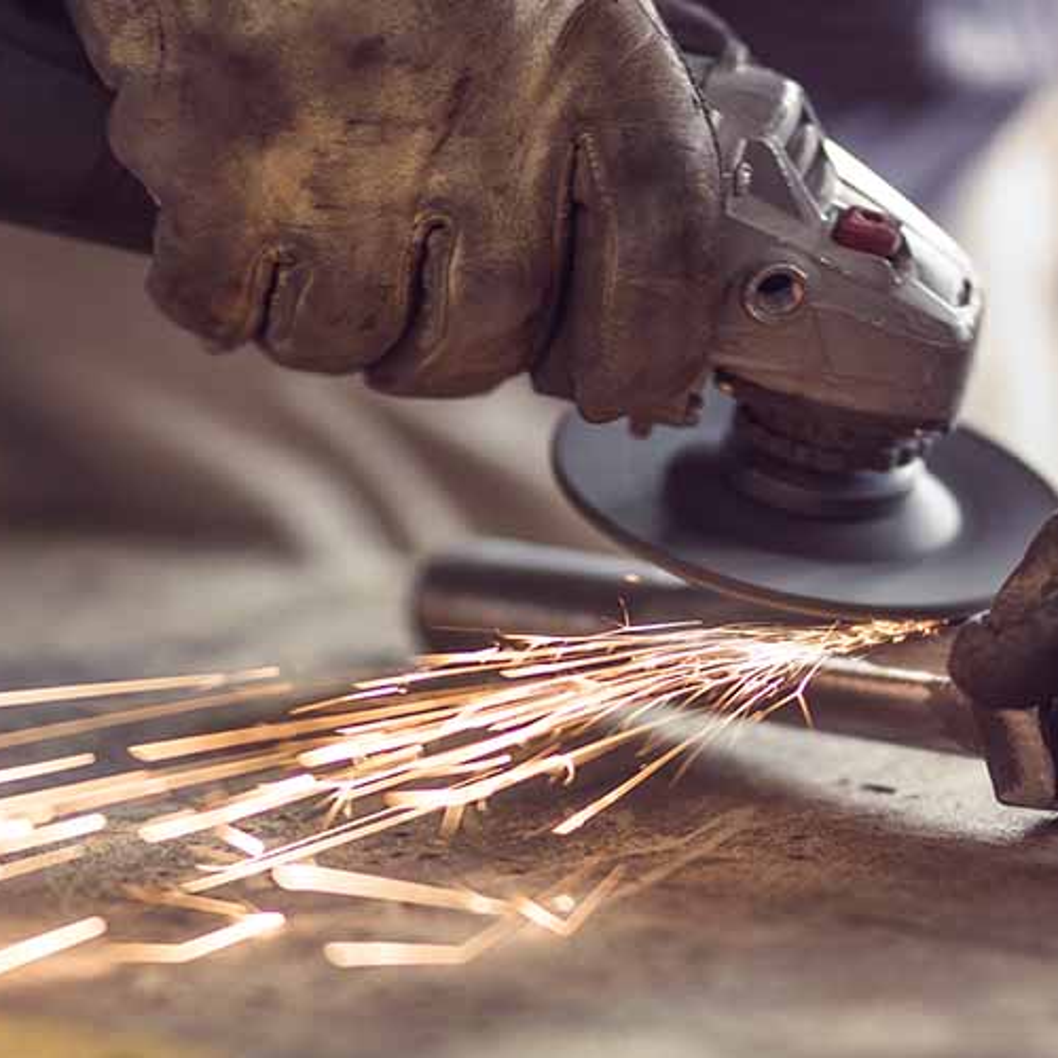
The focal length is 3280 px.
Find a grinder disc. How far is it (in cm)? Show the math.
Pixel: (803, 549)
Edges: (563, 489), (1025, 553)
Size in pixels = √((1025 - 563)² + (553 - 489)²) = 466 px
True size ≈ 11.6 cm
Distance from the camera = focal length · true size / size in pixels = 3280 · 11.6 / 466 = 81.6 cm
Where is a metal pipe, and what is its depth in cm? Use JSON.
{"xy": [841, 690], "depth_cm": 82.3}
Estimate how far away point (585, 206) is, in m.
0.765
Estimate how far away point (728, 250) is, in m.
0.762
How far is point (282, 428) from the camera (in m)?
1.125
